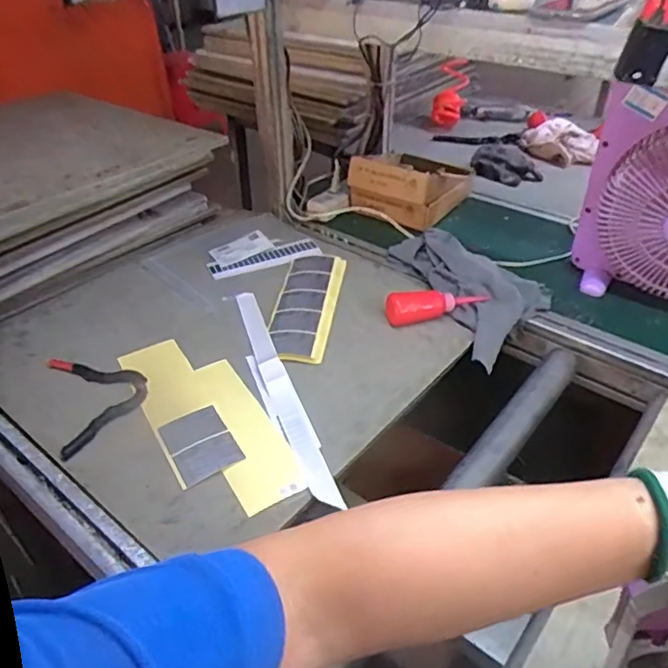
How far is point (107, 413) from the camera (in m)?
0.761
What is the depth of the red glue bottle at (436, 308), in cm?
87.7
